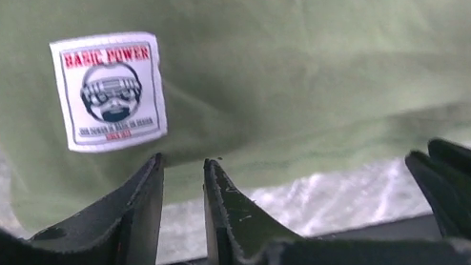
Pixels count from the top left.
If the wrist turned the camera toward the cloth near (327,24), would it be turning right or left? right
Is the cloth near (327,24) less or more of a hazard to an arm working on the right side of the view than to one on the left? more
